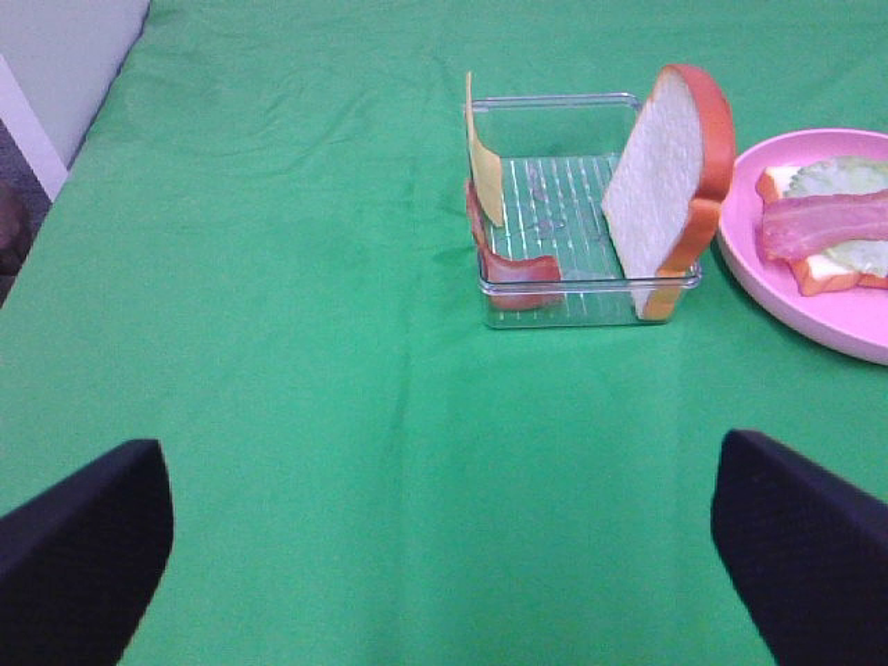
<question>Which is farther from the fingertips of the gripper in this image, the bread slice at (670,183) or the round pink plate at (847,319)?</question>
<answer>the round pink plate</answer>
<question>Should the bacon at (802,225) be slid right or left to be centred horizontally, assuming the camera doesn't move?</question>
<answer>left</answer>
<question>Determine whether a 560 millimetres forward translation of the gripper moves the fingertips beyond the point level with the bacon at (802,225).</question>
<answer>yes</answer>
